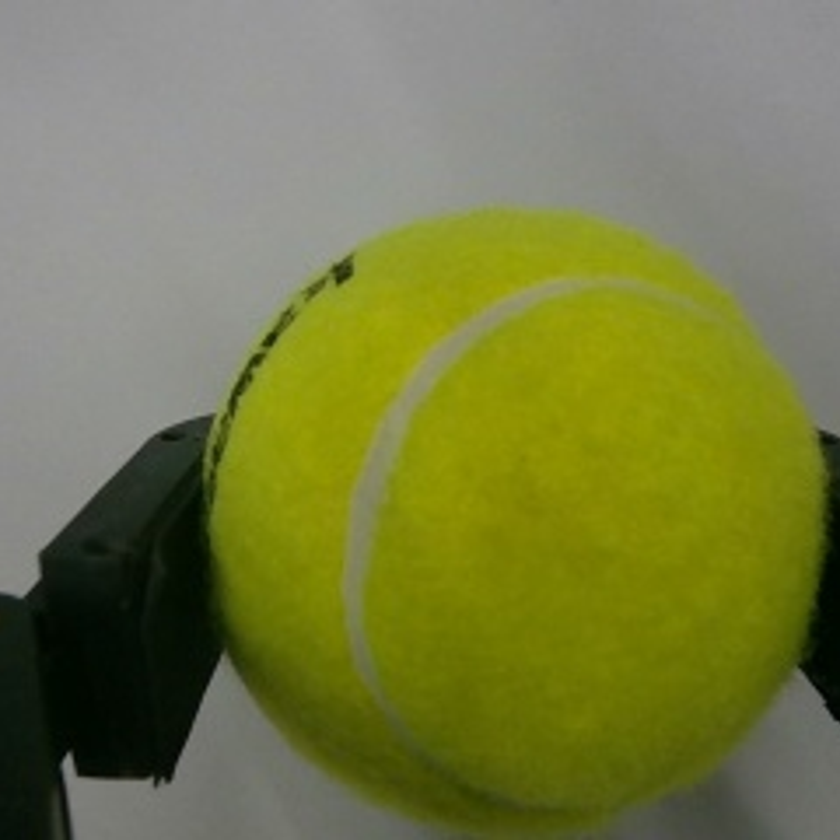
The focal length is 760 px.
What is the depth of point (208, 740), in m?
0.120
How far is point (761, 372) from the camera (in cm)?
7.0
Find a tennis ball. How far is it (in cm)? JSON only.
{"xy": [516, 463], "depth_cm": 6.1}
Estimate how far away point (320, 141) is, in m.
0.136
